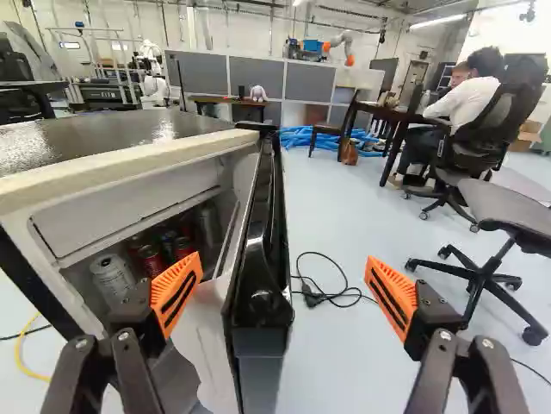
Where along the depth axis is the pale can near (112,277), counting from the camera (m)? Roughly 0.42 m
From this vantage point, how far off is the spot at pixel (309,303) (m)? Roughly 1.02 m
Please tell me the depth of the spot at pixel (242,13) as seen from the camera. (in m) Roughly 5.88 m
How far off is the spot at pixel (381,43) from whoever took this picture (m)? Roughly 6.92 m
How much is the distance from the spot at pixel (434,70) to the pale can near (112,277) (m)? Roughly 10.57 m
